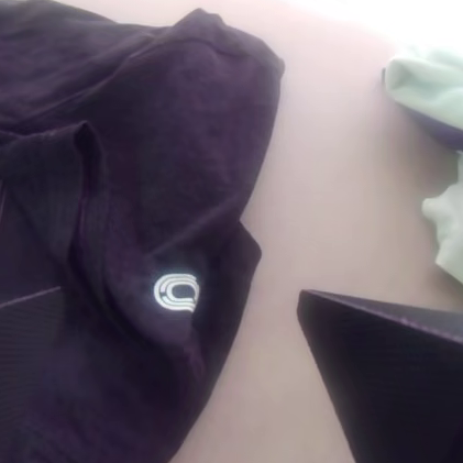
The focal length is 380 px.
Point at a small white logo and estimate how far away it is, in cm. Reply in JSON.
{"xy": [178, 293], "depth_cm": 17.5}
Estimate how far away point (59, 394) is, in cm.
16.8
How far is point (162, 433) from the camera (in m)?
0.157
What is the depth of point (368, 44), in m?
0.313
